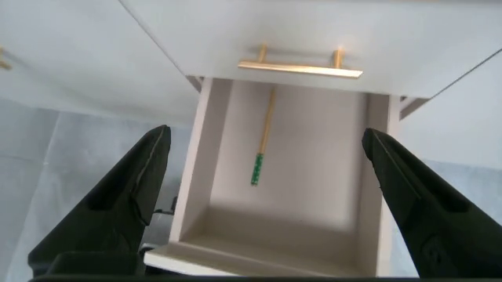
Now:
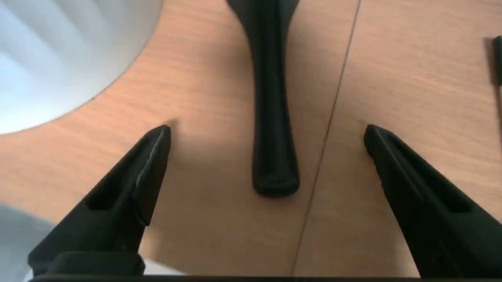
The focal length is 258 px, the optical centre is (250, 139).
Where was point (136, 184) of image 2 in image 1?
on the gripper
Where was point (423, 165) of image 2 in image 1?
on the gripper
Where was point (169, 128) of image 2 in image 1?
on the gripper
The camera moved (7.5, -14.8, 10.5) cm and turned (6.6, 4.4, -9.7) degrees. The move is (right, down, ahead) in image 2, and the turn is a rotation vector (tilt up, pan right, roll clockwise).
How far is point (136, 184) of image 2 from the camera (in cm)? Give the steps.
In image 1: it moves with the camera, so can't triangulate
Estimated depth ≈ 9.0 cm
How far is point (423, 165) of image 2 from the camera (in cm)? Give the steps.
In image 1: it moves with the camera, so can't triangulate
Estimated depth ≈ 9.7 cm
